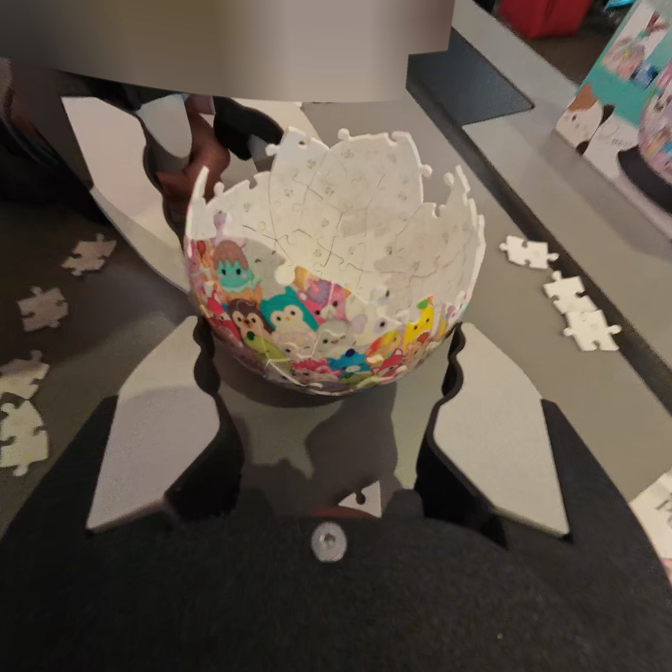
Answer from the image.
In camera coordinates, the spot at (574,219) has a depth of 25.3 cm.
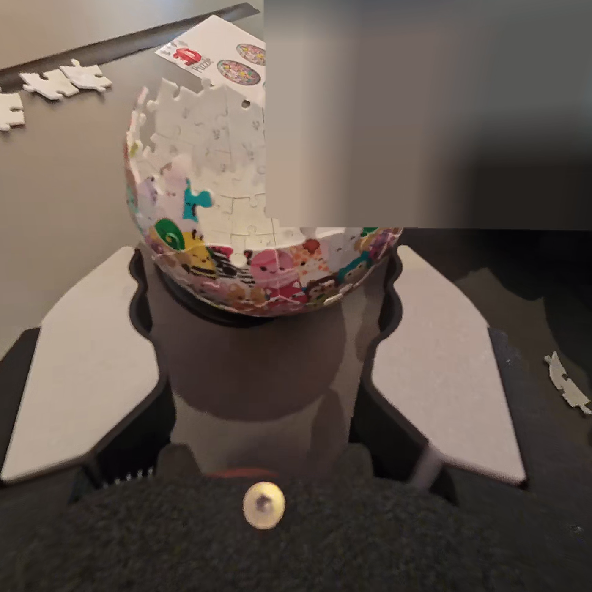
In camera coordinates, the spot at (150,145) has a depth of 11.7 cm.
